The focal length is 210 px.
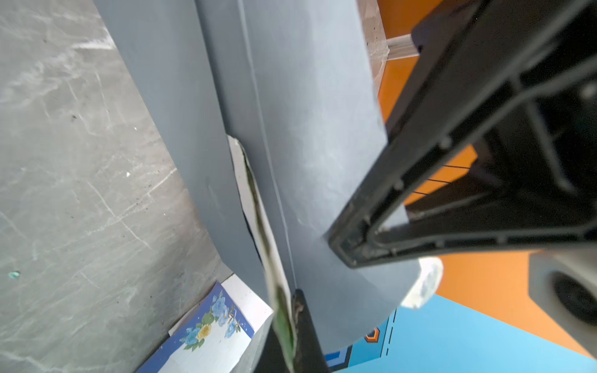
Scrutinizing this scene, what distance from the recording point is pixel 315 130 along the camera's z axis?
61 millimetres

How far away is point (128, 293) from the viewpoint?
190 mm

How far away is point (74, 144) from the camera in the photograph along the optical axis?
0.149 meters

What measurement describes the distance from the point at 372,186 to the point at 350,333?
8.1 centimetres

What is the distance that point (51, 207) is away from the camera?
145 millimetres

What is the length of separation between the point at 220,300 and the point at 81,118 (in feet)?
0.755

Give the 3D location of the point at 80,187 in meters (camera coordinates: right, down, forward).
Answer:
(-0.157, 0.004, 0.155)

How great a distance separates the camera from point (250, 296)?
1.046 ft

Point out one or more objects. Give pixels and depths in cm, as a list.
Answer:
- grey envelope (307,129): 6.1 cm

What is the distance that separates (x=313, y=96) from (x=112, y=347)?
0.869ft

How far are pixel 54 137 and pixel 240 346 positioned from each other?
32.6cm

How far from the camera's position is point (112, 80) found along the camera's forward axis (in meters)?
0.160

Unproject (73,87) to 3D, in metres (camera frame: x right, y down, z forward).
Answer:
(-0.152, -0.061, 0.145)

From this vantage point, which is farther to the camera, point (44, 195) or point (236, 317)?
point (236, 317)

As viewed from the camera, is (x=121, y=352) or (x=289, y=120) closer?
(x=289, y=120)

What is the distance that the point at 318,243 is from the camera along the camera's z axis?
8.0 cm

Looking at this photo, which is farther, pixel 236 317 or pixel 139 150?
pixel 236 317

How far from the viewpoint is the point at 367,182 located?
0.064 metres
